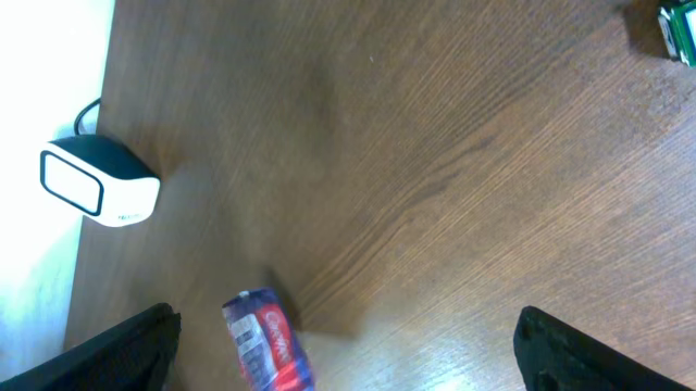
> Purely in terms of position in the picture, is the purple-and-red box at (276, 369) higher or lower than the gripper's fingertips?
In the picture, the purple-and-red box at (276, 369) appears lower than the gripper's fingertips.
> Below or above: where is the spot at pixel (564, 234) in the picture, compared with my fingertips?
In the picture, the spot at pixel (564, 234) is above the fingertips.
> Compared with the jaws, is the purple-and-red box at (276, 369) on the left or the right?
Going by the photo, left.
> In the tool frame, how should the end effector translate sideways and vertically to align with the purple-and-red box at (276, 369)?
You'd move 6.8 cm left and 22.8 cm down.
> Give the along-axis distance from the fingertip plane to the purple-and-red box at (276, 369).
About 16.9 cm, forward only.
